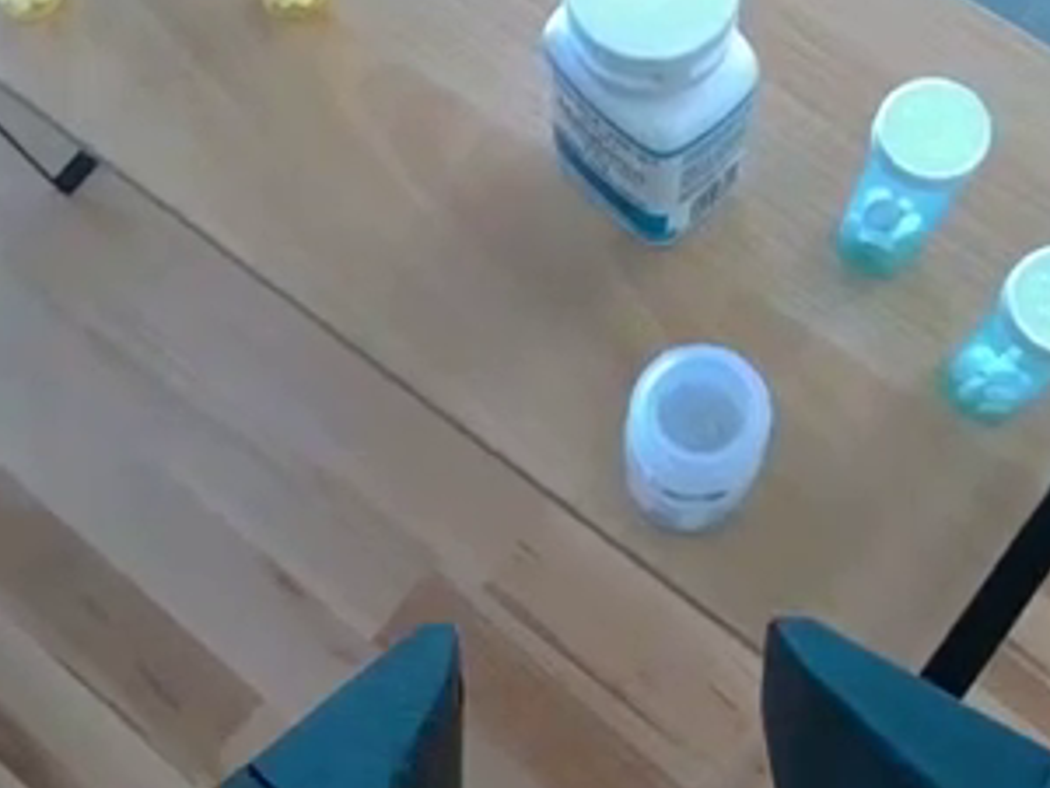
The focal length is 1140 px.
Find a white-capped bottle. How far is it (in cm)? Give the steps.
Location: (652, 61)
Edge pixels: (556, 88), (758, 65)
Size in pixels = √((758 - 556)² + (88 - 65)²) = 203 px
Physical size ≈ 4.9 cm
Depth = focal length · physical size / size in pixels = 1140 · 4.9 / 203 = 27.5 cm
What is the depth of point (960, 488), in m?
0.305
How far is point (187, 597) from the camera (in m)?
0.466
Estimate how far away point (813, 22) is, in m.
0.341
